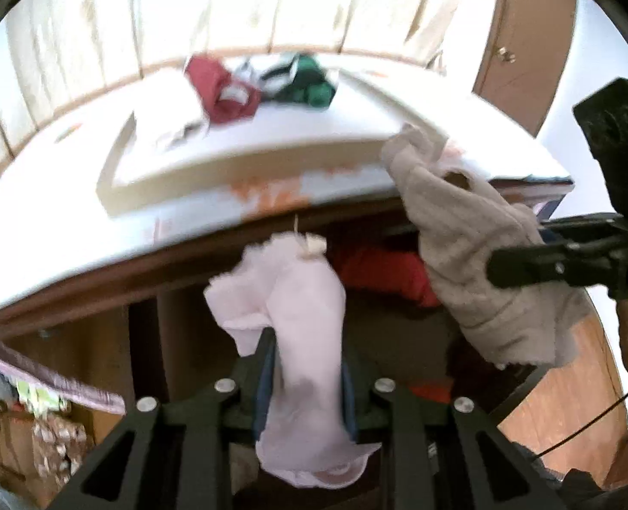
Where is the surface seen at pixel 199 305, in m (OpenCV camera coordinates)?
(-0.123, 0.054, 0.261)

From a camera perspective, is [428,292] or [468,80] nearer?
[428,292]

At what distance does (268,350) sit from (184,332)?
0.617ft

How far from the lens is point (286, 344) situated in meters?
0.104

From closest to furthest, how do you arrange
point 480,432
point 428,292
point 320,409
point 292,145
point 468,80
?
point 480,432
point 320,409
point 292,145
point 428,292
point 468,80

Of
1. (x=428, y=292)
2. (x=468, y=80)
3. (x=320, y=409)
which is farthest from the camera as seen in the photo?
(x=468, y=80)

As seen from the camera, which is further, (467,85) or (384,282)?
(467,85)

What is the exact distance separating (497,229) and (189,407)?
14.2 cm

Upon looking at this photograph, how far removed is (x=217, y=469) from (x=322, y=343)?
0.064 metres

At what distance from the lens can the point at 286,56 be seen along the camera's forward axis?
45.9cm

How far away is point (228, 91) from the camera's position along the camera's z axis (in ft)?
0.724

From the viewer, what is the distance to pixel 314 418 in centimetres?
8.5

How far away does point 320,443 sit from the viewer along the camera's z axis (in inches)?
3.29

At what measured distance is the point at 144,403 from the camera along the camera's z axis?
0.060 meters

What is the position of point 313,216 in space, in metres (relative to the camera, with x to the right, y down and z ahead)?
(0.000, -0.028, 0.193)

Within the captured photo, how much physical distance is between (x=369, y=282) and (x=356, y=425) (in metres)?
0.246

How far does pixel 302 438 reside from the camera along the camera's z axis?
0.085 meters

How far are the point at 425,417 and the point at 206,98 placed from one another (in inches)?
11.28

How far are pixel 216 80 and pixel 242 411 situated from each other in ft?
0.871

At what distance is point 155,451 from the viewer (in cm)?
4.6

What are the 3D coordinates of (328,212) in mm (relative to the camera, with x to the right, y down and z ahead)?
(11, -32, 197)

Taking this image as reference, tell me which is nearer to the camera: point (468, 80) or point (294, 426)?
point (294, 426)

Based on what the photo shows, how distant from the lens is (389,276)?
0.993 feet
